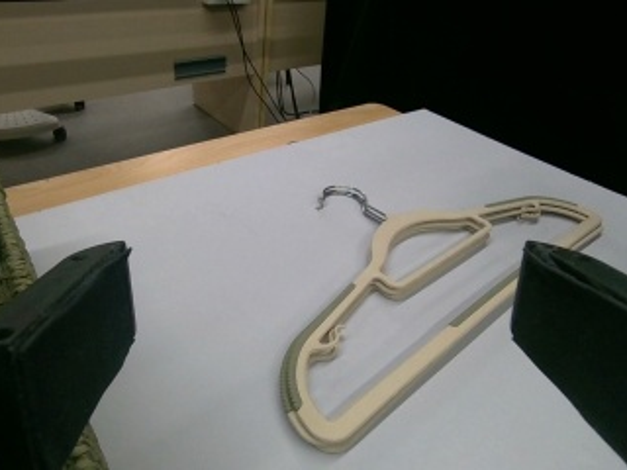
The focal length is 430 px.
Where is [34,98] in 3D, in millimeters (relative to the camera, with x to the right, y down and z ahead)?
(-868, -424, 1237)

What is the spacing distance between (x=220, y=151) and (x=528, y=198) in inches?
15.03

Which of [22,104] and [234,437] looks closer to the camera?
[234,437]

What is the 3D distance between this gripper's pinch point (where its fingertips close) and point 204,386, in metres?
0.195

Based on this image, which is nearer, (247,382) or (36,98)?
(247,382)

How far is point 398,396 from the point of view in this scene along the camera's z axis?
0.282 meters

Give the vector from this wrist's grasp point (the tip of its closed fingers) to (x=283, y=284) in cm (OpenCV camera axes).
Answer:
(-2.7, 3.5, 24.1)

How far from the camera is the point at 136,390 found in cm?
25.9

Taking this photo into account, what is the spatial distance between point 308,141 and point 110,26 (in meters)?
1.081

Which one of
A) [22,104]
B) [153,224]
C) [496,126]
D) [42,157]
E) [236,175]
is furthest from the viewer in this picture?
[42,157]

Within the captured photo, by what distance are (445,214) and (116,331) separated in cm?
41.2

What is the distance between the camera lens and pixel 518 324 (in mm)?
94

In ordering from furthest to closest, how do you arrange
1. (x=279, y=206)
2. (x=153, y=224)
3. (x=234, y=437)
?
1. (x=279, y=206)
2. (x=153, y=224)
3. (x=234, y=437)

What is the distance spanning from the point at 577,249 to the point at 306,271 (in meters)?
0.277

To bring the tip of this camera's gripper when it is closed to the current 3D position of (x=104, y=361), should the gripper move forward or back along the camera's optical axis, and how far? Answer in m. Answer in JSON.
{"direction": "back", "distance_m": 0.037}

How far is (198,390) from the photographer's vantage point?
266mm

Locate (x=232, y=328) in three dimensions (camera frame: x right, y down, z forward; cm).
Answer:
(-6.1, 6.9, 31.1)

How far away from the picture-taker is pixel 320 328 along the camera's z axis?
12.19 inches

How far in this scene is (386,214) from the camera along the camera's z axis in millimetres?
463

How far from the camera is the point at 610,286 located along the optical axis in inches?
2.95

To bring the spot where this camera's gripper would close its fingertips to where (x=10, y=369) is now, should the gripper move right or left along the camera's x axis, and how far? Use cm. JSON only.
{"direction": "left", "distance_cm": 4.2}

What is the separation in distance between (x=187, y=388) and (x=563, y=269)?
24.2 cm

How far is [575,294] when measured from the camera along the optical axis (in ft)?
0.260

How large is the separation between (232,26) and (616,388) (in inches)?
67.18

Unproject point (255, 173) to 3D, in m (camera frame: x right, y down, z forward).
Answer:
(-0.069, -0.073, 0.496)

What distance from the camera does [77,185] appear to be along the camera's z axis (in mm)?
460

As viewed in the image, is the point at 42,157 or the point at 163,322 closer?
the point at 163,322
